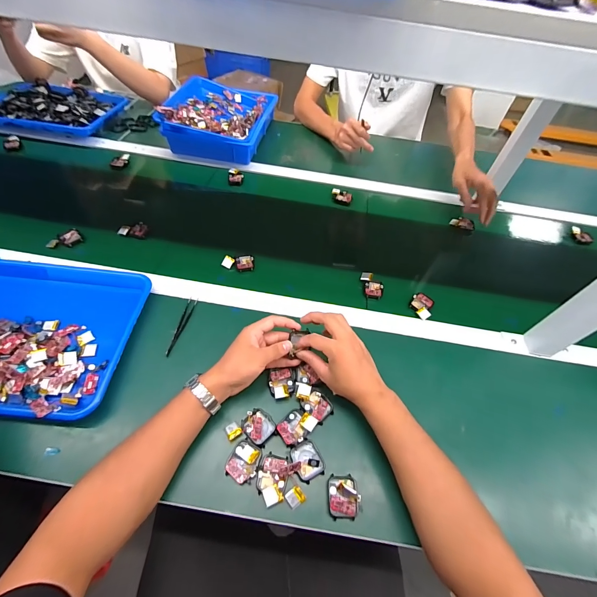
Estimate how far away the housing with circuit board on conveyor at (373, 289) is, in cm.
60.3
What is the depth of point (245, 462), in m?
0.398
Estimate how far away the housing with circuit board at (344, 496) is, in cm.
38.6
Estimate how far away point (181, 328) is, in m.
0.516
